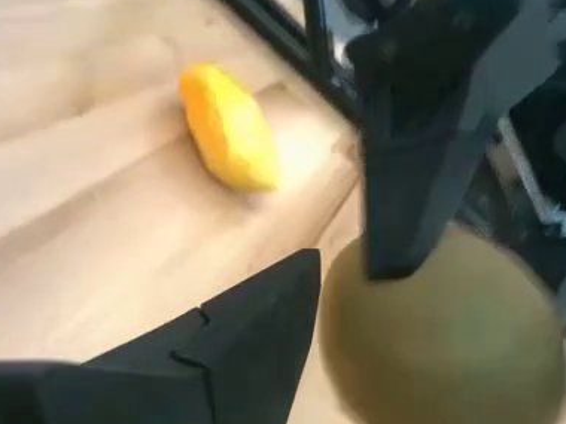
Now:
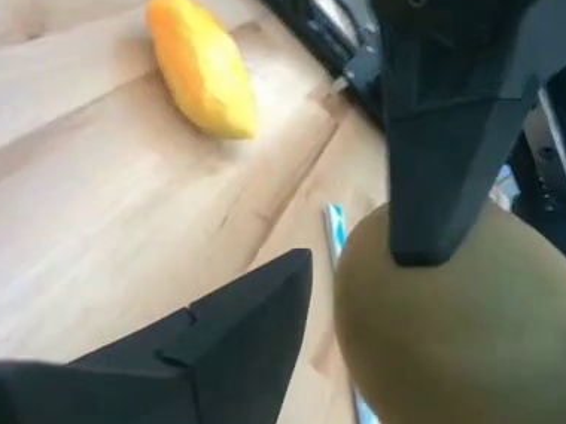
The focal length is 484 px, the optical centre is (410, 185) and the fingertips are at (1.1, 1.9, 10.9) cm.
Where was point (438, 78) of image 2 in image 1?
[410, 117]
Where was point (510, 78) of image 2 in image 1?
[464, 117]
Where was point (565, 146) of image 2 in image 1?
[534, 175]
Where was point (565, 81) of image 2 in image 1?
[528, 117]
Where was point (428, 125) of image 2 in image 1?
[398, 157]
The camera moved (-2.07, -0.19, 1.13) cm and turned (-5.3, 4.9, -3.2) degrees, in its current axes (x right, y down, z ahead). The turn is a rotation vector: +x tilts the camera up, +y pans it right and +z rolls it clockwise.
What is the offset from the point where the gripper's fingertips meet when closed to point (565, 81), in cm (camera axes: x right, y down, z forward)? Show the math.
In image 1: (528, 117)
Lens distortion: small
Corrected for the turn = (528, 117) rotated by (5.3, -4.9, 3.2) degrees = (491, 78)
Disparity in x = 491 - 565 = -74 px
Pixels from centre = 491 - 410 = 81 px
Depth = (focal length · move right - pixels from centre · move ahead) / disparity = (484 · (-2.07) - 81 · 1.13) / (-74) = (-1001.88 - 91.53) / (-74) = -1093.41 / (-74) = 14.8 cm
Right of the camera = (x - centre x) · depth / focal length = (565 - 410) · 14.8 / 484 = 4.7 cm
Down from the camera = (y - centre y) · depth / focal length = (81 - 185) · 14.8 / 484 = -3.2 cm
From the fingertips = (right, down, depth) - fingertips = (4.7, -3.2, 14.8) - (1.1, 1.9, 10.9) = (3.6, -5.1, 3.9) cm
If I closed now, would that point be between the fingertips? no
